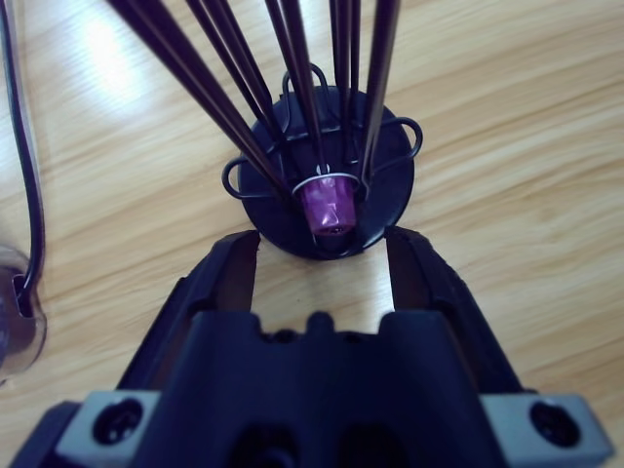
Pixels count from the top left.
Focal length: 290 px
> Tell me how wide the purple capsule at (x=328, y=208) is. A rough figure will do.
27 millimeters.
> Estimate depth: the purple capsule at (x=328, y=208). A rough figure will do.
141 millimeters.
